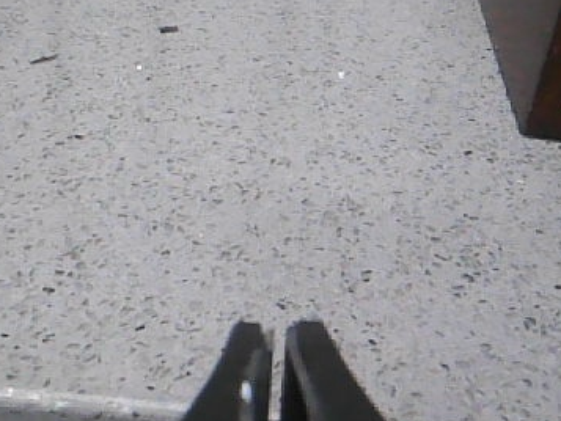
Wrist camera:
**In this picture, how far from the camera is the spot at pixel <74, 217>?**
~21.9 cm

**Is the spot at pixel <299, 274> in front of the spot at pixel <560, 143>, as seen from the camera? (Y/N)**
Y

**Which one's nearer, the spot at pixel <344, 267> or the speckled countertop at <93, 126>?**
The spot at pixel <344, 267>

